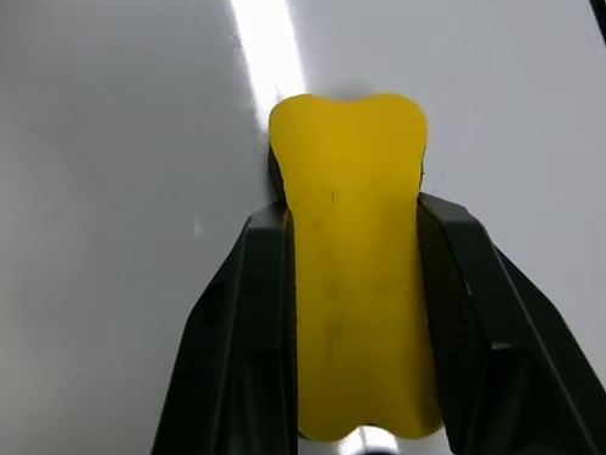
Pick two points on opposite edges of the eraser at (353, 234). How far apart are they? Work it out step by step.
Actual size ≈ 6.1 cm
Opposite edges: (347, 101), (362, 424)
Size in the image = √((362 - 347)² + (424 - 101)²) = 323 px
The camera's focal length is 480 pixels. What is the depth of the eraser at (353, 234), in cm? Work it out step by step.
Distance = focal length · actual size / size in the image = 480 · 6.1 / 323 = 9.1 cm
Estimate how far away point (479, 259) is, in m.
0.072
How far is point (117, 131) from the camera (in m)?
0.114
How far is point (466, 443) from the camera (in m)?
0.071
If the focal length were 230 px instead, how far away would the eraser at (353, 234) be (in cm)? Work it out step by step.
Distance = focal length · actual size / size in the image = 230 · 6.1 / 323 = 4.3 cm
